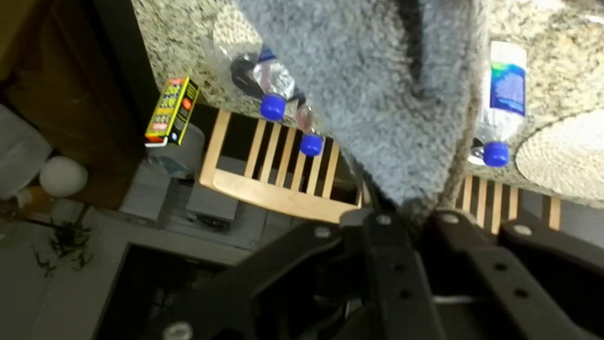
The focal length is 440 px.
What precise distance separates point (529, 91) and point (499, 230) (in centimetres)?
65.1

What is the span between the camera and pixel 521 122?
54.5 centimetres

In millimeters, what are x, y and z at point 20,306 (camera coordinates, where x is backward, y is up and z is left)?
(-3451, -1044, 2158)

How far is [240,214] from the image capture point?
410.2 centimetres

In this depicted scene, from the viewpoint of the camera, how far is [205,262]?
3930mm

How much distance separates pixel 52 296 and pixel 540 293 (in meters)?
4.095

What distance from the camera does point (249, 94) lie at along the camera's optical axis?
0.826m

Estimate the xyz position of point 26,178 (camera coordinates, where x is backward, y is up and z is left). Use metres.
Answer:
(-2.967, -0.058, 1.827)

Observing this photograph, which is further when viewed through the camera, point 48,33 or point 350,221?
point 48,33

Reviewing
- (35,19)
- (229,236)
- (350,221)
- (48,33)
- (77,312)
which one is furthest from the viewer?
(229,236)

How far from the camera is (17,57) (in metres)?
1.779

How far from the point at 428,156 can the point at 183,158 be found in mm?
3097

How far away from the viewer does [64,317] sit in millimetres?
3503

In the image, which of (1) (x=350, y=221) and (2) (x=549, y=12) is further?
(2) (x=549, y=12)

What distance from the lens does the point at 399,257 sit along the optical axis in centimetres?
10.3

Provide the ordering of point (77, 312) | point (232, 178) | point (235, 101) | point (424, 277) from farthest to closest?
point (77, 312) > point (232, 178) > point (235, 101) > point (424, 277)

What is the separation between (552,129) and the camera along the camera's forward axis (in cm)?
75.9

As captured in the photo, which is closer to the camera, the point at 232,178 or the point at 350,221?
the point at 350,221

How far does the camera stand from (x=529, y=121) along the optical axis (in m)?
0.754

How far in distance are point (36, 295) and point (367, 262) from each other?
4102 millimetres

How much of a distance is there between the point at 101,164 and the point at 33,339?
1455 mm

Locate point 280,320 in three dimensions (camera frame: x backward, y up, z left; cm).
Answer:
(-11.1, -3.8, 0.5)

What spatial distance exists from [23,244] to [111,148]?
1284 millimetres
